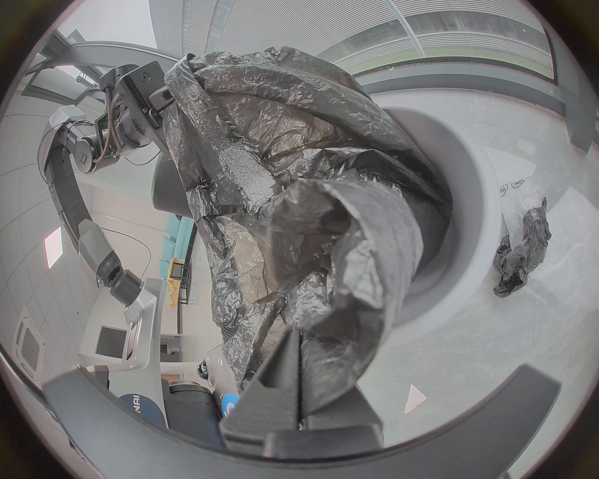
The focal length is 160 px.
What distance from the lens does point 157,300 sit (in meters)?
0.303
